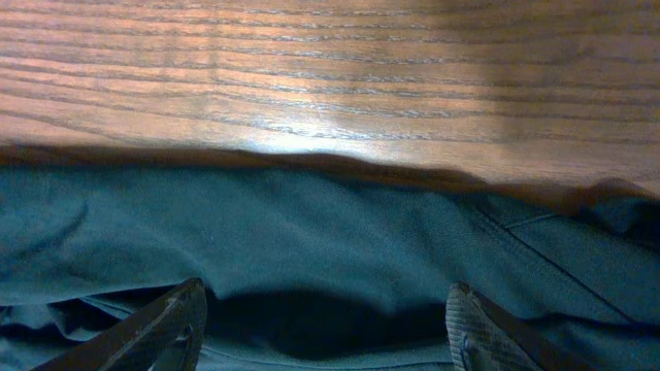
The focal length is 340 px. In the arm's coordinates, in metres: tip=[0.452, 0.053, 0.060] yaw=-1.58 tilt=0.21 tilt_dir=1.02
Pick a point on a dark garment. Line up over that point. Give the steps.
Dark garment: pixel (328, 259)
Spot straight below the gripper: (351, 220)
Error right in the image ≈ -0.011 m
Error up in the image ≈ -0.022 m
Image right, in the arm's axes = (cos(yaw), sin(yaw)) = (cos(-1.58), sin(-1.58)) = (-0.009, -1.000)
Image up, in the arm's axes = (-sin(yaw), cos(yaw)) = (1.000, -0.009)
Move = error right × image right + error up × image up = -0.011 × (-0.009, -1.000) + (-0.022) × (1.000, -0.009) = (-0.022, 0.011) m
New position = tip + move = (0.452, 0.053) + (-0.022, 0.011) = (0.430, 0.064) m
Distance to move = √((-0.022)² + 0.011²) = 0.025 m
Lined up before moving (within 0.02 m)? 0.025 ≥ 0.02, so no
